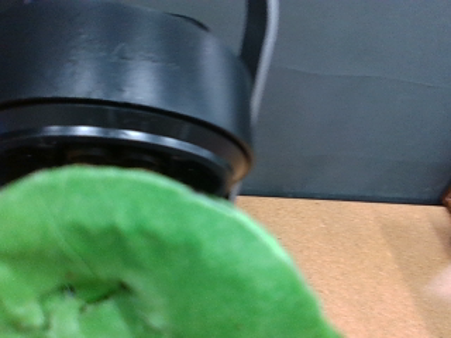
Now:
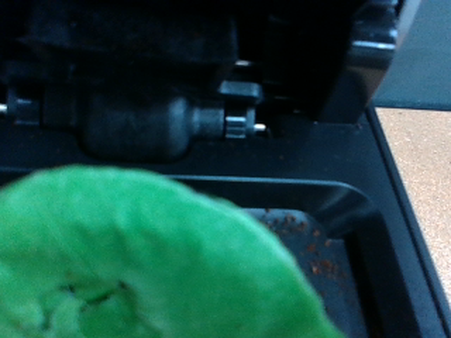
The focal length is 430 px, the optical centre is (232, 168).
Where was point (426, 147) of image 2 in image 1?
[336, 231]
